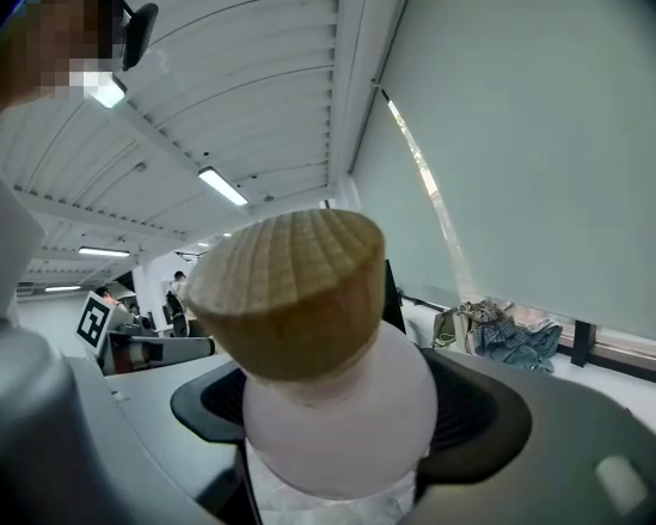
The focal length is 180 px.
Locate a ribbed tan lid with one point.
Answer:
(296, 291)

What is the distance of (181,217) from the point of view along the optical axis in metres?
3.069

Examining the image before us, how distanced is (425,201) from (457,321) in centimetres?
90.8

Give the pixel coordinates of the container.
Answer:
(337, 421)

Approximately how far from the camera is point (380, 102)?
1.286 meters

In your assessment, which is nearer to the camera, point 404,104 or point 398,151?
point 404,104

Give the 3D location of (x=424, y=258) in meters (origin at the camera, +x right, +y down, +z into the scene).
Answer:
(0.883, -0.034, 1.515)

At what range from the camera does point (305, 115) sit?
70.88 inches

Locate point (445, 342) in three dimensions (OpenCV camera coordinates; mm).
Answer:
(802, 558, 1041)

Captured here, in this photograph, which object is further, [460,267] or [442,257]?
[442,257]

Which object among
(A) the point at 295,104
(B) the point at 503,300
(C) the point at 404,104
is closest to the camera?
(B) the point at 503,300

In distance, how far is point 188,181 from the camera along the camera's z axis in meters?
2.215

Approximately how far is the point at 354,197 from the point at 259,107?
76.31 inches

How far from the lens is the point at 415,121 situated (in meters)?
1.004

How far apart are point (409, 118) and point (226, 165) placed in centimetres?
238.9

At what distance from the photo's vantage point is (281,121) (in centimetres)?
179.3

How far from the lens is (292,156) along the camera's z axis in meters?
2.557

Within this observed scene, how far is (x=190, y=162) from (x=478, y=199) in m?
2.902

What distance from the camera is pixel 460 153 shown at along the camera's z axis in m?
0.768
